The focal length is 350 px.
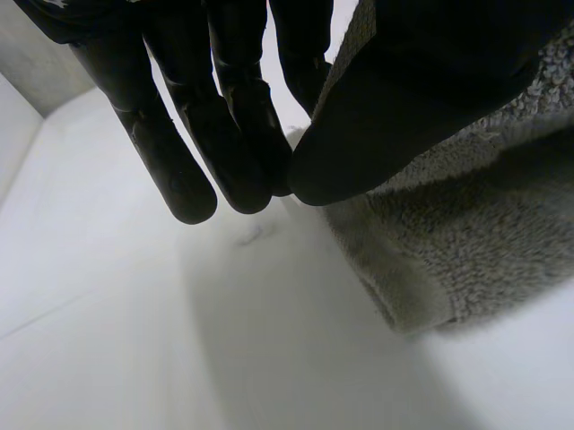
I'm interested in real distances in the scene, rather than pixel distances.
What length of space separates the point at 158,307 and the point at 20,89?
0.617m

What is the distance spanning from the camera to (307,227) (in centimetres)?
19.8

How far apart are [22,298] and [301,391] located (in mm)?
231

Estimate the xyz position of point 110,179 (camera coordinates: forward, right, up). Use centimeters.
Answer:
(33.6, -17.0, 3.7)

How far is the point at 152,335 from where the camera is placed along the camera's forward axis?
18.6 centimetres

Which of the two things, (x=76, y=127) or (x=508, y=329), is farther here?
(x=76, y=127)

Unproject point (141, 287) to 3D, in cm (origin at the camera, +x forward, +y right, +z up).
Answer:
(21.5, -9.0, -4.2)

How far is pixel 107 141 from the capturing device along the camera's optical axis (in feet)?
1.353

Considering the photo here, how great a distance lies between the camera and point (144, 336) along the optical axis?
187mm

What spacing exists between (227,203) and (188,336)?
94 mm

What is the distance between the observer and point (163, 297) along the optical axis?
202mm

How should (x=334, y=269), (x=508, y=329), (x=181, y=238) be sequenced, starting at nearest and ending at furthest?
1. (x=508, y=329)
2. (x=334, y=269)
3. (x=181, y=238)

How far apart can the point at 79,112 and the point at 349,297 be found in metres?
0.572

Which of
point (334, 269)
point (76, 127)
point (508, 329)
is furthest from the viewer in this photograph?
point (76, 127)

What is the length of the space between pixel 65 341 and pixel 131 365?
6.0cm

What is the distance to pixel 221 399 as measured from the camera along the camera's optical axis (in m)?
0.149

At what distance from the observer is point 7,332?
234 millimetres

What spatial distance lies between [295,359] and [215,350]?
4.1 centimetres

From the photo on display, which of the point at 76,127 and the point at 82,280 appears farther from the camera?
the point at 76,127

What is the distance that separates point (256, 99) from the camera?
140mm

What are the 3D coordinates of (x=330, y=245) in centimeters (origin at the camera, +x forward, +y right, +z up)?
(18.2, 2.2, -1.4)

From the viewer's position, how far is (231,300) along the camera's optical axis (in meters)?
0.182
